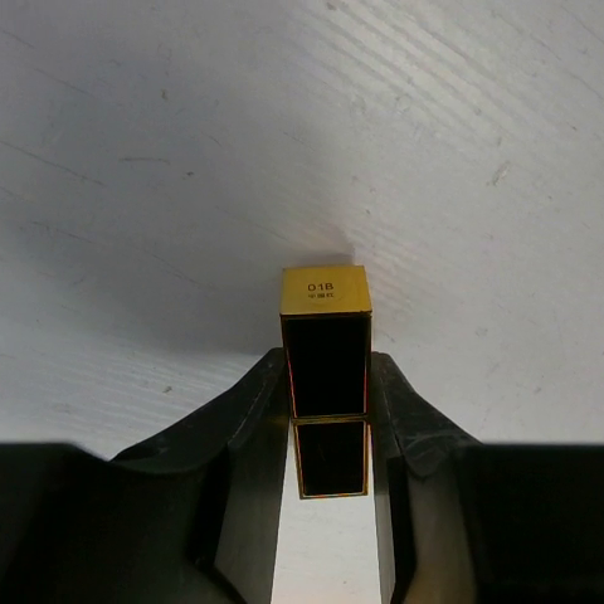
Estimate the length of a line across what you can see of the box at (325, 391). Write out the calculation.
Actual span ≈ 7.0 cm
Endpoints: (325, 267), (325, 496)
Span in pixels = 496 − 267 = 229 px
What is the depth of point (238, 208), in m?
0.131
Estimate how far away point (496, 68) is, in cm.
12.4
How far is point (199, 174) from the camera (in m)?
0.125
